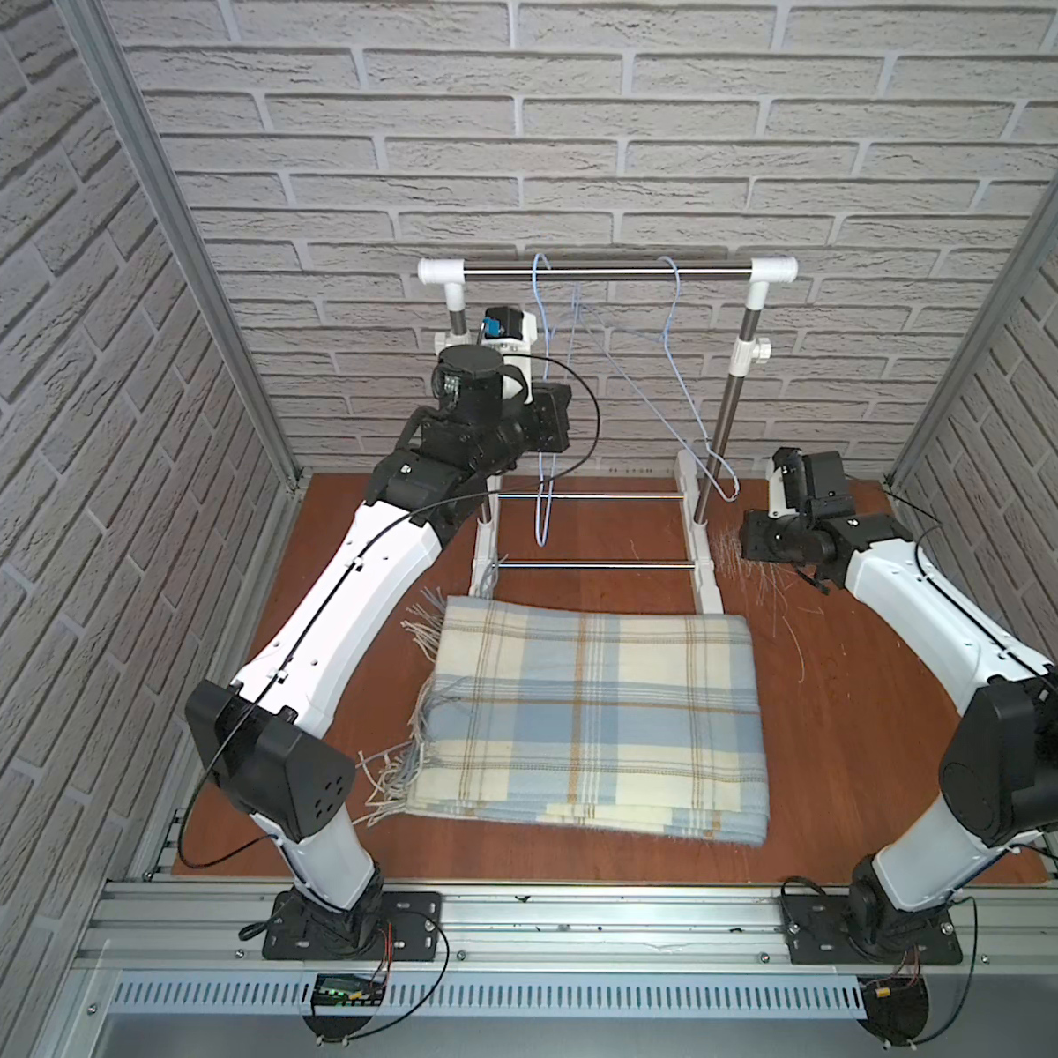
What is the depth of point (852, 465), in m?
1.239
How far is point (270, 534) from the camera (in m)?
1.190
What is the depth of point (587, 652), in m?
0.944
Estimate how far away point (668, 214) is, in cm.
88.9
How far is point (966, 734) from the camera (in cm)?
48.2
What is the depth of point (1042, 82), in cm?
76.7
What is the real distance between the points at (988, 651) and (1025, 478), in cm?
57.9
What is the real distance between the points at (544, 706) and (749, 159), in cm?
78.2
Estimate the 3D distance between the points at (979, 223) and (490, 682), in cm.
94.4
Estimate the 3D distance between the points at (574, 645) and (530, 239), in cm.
59.5
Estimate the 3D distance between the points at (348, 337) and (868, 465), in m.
0.989
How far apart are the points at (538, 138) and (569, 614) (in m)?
0.653
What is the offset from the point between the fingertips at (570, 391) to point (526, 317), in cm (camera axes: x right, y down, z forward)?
-4.5, -5.1, -10.1
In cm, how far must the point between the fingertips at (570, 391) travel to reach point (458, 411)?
23.0
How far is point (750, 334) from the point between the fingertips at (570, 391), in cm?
25.4
